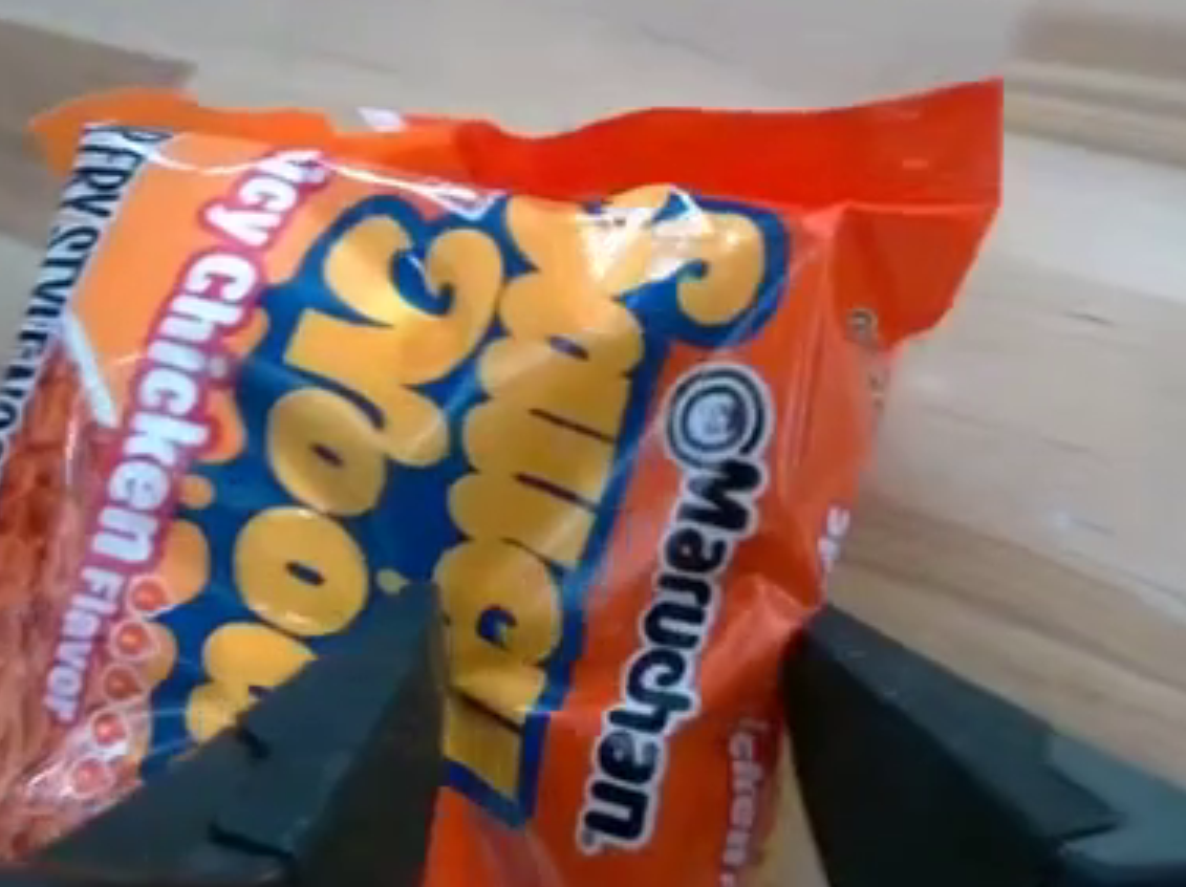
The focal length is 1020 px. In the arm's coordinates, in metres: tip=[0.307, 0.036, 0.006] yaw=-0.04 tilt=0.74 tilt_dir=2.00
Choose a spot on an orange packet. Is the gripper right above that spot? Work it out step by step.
Orange packet: at (435, 379)
Going straight down, the gripper lands at: (615, 650)
Offset right in the picture ≈ -0.012 m
Offset up in the picture ≈ 0.026 m
Picture right, in the arm's axes = (cos(yaw), sin(yaw)) = (cos(-0.04), sin(-0.04)) = (0.999, -0.040)
Picture up, in the arm's axes = (-sin(yaw), cos(yaw)) = (0.040, 0.999)
Move = offset right × picture right + offset up × picture up = -0.012 × (0.999, -0.040) + 0.026 × (0.040, 0.999) = (-0.011, 0.026) m
New position = tip + move = (0.307, 0.036) + (-0.011, 0.026) = (0.296, 0.062) m
Distance to move = √((-0.011)² + 0.026²) = 0.028 m
Lined up (within 0.02 m)? 0.028 ≥ 0.02, so no
